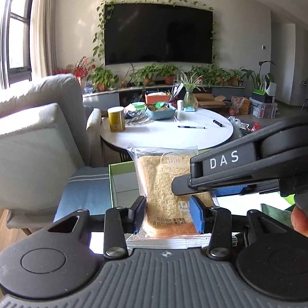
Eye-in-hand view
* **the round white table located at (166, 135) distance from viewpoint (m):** 0.8
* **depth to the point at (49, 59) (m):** 1.6
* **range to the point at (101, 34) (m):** 1.8
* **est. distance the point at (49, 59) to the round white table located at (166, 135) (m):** 1.9
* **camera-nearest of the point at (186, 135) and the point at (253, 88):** point at (186, 135)
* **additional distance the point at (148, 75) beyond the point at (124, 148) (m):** 1.4
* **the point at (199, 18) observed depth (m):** 1.9
